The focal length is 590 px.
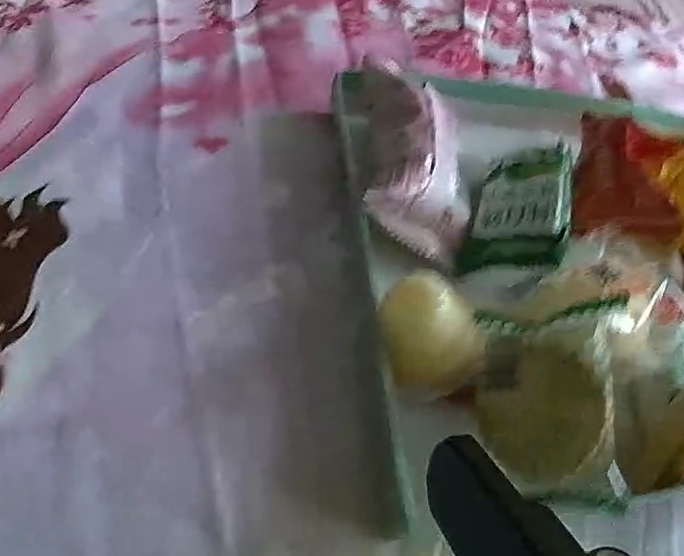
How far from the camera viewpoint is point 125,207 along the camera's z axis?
26.0 cm

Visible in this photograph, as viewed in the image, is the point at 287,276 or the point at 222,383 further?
the point at 287,276

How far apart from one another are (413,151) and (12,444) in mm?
203

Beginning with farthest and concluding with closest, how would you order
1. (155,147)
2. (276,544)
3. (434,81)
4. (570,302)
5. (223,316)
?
(434,81), (155,147), (223,316), (570,302), (276,544)

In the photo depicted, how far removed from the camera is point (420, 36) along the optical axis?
38.0 centimetres

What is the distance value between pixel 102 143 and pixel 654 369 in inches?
11.19

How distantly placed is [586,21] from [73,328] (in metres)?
0.470

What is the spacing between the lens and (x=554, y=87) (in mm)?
380

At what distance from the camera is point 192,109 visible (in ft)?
0.997

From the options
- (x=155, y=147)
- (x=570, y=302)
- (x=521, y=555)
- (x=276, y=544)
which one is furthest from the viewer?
(x=155, y=147)

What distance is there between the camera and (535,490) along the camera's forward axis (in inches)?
7.84

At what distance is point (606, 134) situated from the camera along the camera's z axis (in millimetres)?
286

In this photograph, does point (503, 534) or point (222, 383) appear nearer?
point (503, 534)

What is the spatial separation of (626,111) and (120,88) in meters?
0.315

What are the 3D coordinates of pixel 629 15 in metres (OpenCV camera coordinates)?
(0.294, -0.241, 0.485)

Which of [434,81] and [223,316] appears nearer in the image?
[223,316]

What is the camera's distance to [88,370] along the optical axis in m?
0.214

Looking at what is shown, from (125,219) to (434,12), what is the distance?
0.934ft

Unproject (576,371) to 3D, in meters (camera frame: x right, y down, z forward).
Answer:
(0.082, 0.031, 0.190)

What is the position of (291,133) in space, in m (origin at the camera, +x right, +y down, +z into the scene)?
(-0.025, -0.076, 0.305)

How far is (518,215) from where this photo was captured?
0.254 m

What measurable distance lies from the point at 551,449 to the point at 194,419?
13.1 cm

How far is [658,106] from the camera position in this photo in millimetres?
404
